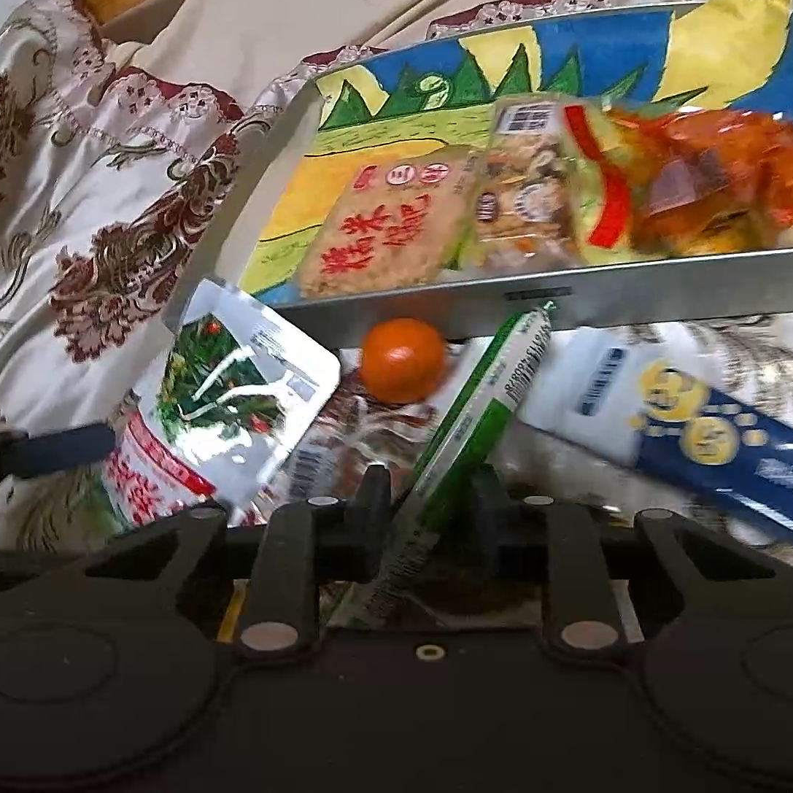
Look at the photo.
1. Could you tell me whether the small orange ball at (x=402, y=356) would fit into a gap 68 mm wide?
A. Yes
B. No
A
